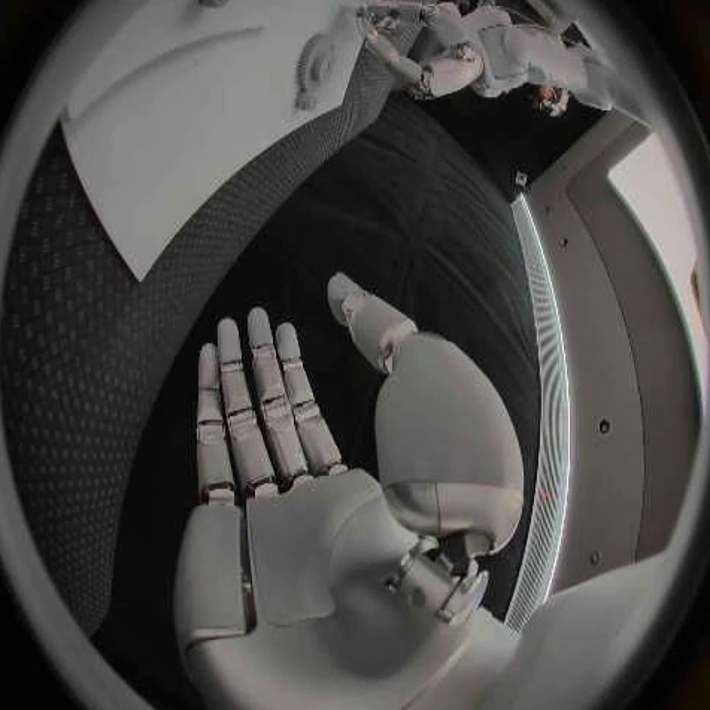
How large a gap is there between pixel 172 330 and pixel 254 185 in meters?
0.168

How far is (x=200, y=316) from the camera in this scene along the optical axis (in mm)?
219

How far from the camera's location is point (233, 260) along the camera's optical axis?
240 millimetres

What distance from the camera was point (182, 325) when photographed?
18.3 centimetres

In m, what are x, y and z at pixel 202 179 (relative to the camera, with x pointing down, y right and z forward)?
(-0.118, -0.127, 0.111)

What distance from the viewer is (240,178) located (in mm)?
160

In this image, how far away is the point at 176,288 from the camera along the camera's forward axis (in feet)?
0.482

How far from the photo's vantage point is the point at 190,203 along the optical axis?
11.3 cm

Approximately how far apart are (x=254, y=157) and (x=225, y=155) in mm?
48

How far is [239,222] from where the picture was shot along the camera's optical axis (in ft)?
0.676

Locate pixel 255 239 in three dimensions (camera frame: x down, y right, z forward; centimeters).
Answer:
(-14.5, -15.3, 26.7)

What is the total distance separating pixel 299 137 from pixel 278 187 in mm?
67

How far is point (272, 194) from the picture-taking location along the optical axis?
24.3 centimetres

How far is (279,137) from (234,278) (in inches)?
6.47

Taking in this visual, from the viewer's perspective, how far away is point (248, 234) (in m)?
0.244

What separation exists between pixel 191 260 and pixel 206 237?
0.025m

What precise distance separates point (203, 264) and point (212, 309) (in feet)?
0.220

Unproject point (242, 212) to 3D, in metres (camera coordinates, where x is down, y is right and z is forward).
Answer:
(-0.142, -0.138, 0.199)
